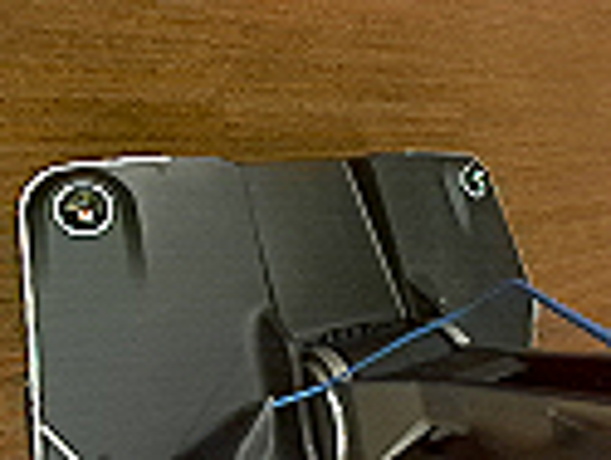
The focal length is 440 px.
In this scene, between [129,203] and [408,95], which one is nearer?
[129,203]

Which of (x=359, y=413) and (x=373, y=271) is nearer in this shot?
(x=359, y=413)

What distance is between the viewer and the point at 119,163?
48.4cm

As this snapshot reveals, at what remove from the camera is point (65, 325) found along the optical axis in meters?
0.43

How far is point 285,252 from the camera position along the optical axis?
0.56 m

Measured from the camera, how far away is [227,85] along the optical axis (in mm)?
871

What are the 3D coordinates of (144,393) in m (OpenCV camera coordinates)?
(-0.153, 0.157, 0.433)

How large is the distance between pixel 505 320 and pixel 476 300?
6.1cm

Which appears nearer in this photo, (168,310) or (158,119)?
(168,310)

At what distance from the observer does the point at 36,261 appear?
0.43m

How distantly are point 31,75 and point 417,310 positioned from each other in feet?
2.38

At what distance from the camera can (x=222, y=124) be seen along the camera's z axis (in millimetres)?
844

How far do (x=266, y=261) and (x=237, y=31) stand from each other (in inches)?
22.12

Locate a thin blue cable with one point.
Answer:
[608, 335]

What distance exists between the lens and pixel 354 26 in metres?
0.97

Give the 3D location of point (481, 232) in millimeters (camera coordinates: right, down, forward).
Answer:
(270, 4, 666)

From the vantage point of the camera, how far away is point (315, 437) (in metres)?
0.42

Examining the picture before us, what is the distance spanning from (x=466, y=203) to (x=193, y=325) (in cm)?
44.1
